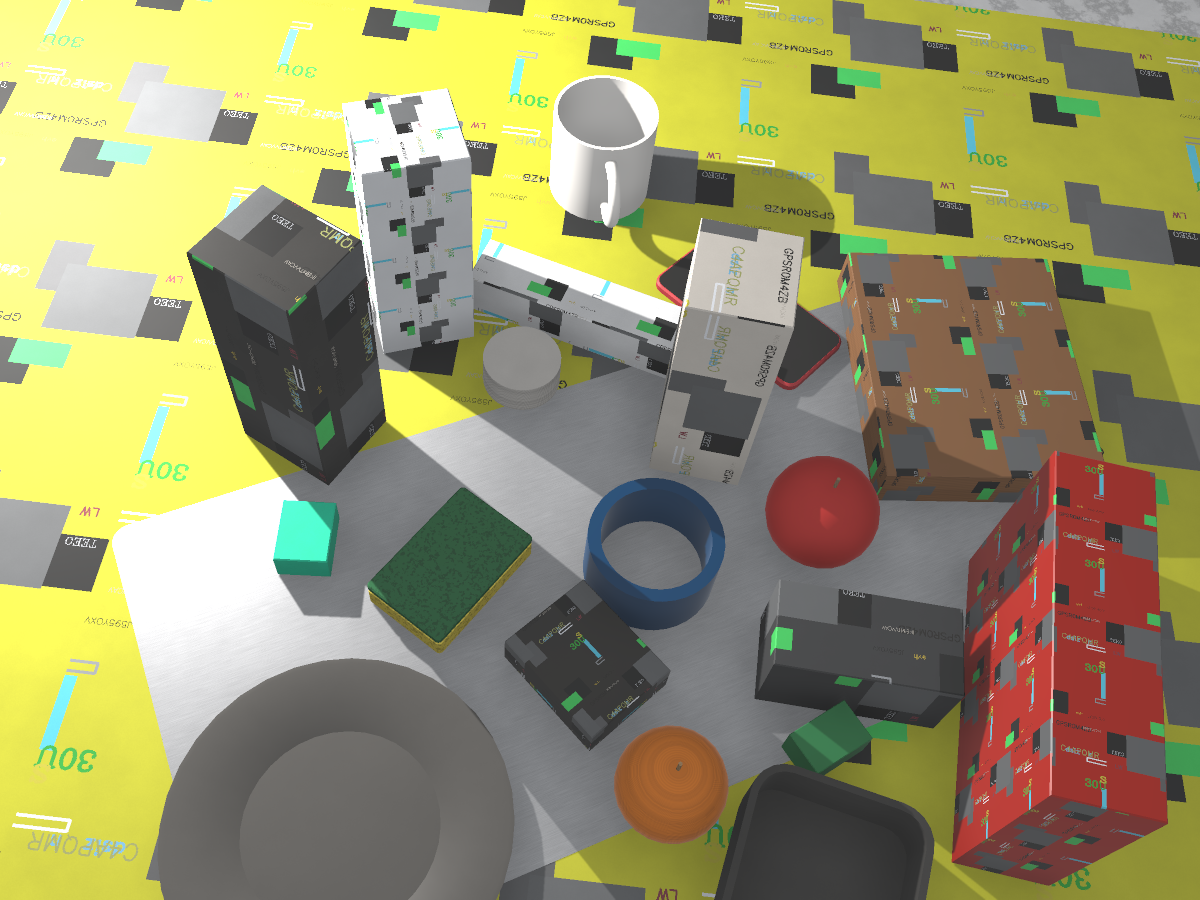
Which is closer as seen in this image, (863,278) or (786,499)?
(786,499)

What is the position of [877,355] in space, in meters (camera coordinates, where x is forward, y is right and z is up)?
(0.915, 0.212, 0.072)

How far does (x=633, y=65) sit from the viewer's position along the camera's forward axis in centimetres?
111.8

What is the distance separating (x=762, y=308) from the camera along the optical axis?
2.394 ft

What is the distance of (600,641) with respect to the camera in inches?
30.96

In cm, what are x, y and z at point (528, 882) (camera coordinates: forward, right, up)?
(73.2, -4.4, -26.5)

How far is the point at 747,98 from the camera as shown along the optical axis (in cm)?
110.7

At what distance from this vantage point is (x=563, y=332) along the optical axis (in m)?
0.935

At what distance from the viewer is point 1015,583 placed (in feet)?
2.481

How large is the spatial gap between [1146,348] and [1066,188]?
0.587ft

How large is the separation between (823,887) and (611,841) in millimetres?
134

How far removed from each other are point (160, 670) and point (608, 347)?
0.397m

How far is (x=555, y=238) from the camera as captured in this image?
1.000 metres

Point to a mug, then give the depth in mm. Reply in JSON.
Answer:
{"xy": [597, 169], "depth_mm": 963}

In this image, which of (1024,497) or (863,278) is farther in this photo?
(863,278)

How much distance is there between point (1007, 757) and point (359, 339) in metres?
0.478

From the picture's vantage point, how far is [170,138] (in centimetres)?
102.4

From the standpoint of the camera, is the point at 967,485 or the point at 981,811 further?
the point at 967,485
